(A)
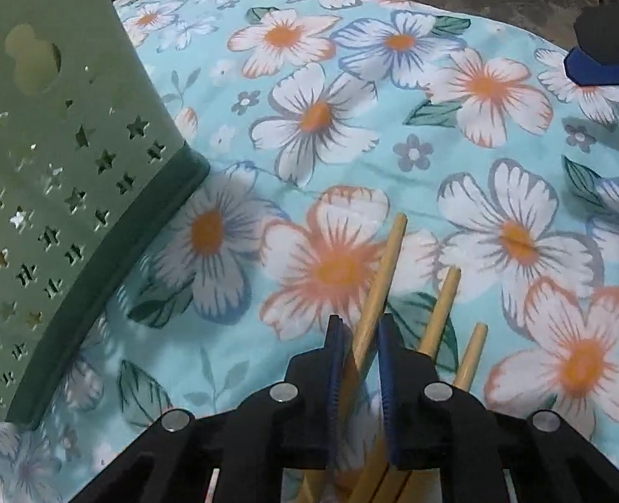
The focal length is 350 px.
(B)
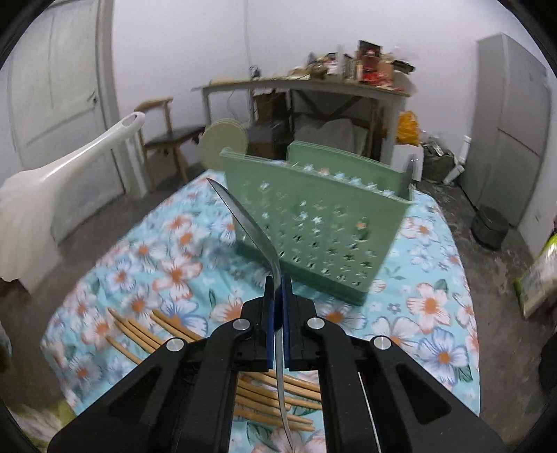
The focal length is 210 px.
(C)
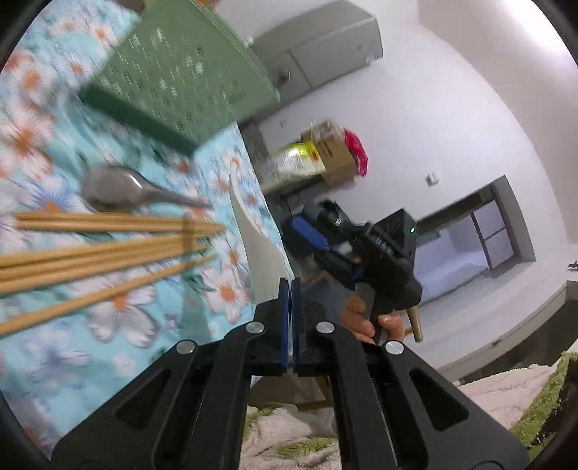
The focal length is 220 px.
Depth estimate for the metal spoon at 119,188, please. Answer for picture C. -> Seen from the camera, the metal spoon at 119,188 lies at a depth of 127 millimeters.
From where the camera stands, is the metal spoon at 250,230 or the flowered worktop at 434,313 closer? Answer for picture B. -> Of the metal spoon at 250,230 and the flowered worktop at 434,313, the lower depth value goes to the metal spoon.
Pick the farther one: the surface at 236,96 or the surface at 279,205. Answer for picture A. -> From the camera's viewpoint, the farther of the surface at 236,96 and the surface at 279,205 is the surface at 236,96.
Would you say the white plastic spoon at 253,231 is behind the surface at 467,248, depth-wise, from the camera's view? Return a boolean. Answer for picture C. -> false
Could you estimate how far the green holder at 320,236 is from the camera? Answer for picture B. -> The camera's distance to the green holder at 320,236 comes out to 201 millimeters.
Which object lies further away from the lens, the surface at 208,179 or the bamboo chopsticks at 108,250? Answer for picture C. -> Of the surface at 208,179 and the bamboo chopsticks at 108,250, the one farther from the camera is the surface at 208,179.
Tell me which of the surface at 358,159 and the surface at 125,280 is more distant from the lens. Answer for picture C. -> Between the surface at 358,159 and the surface at 125,280, the more distant from the lens is the surface at 358,159.
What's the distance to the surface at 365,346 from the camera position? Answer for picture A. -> The surface at 365,346 is at a depth of 114 millimeters.
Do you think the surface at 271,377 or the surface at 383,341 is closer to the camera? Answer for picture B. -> Between the surface at 271,377 and the surface at 383,341, the one that comes first in depth is the surface at 383,341.
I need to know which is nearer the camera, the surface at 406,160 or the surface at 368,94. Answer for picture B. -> In the comparison between the surface at 406,160 and the surface at 368,94, the closer to the camera is the surface at 368,94.
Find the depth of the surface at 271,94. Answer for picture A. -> Looking through the camera, the surface at 271,94 is about 168 millimeters away.
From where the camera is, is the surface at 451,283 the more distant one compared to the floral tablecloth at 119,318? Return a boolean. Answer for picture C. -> true
